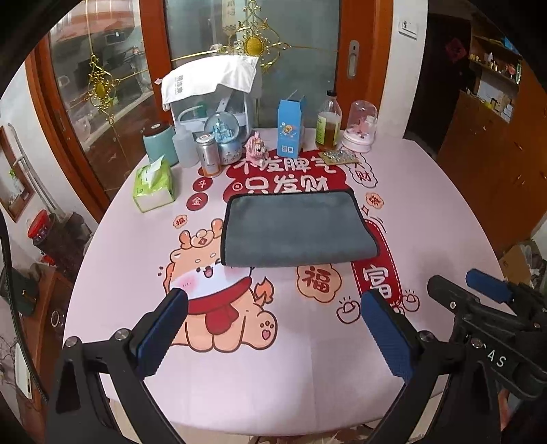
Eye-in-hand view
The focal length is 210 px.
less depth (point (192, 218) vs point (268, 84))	point (192, 218)
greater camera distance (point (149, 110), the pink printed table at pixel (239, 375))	point (149, 110)
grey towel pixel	(294, 229)
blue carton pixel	(290, 124)
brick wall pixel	not in the image
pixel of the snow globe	(224, 131)
